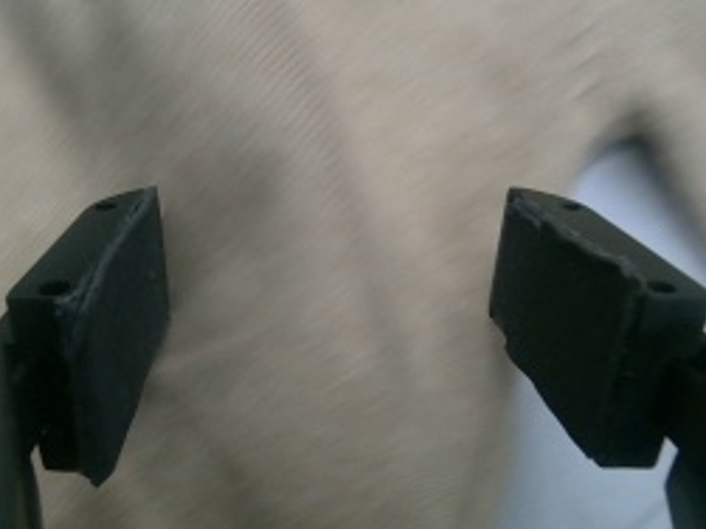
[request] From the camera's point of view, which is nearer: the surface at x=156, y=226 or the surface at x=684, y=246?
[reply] surface at x=156, y=226
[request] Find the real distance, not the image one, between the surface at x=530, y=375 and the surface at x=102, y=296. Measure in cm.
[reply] 6.7
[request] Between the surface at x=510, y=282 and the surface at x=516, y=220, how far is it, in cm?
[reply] 1.0
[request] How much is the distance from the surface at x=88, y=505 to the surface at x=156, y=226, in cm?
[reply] 5.2
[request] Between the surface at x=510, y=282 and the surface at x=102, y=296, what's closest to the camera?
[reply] surface at x=102, y=296
